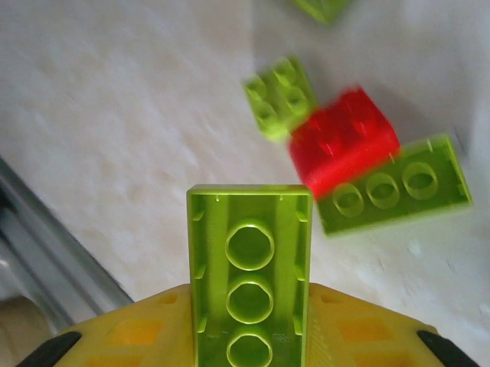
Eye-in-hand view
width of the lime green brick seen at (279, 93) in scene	31 mm
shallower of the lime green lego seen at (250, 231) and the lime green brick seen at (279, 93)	the lime green lego
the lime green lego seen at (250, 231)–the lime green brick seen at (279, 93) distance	94 mm
